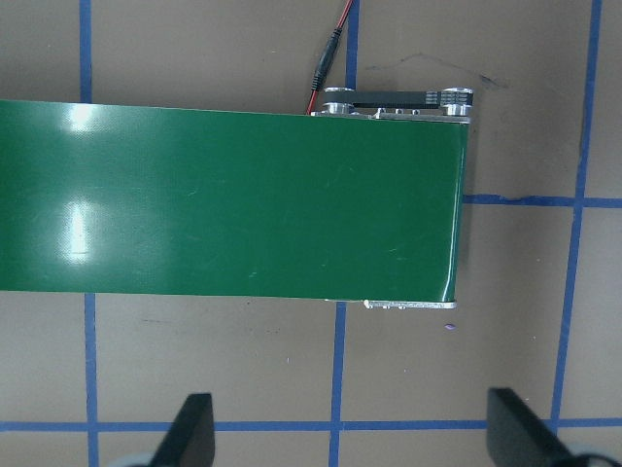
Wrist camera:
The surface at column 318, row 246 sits 372 mm from the camera.
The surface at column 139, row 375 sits 444 mm from the camera.
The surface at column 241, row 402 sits 455 mm from the camera.
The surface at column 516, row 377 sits 473 mm from the camera.
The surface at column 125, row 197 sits 359 mm from the camera.
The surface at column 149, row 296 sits 435 mm from the camera.
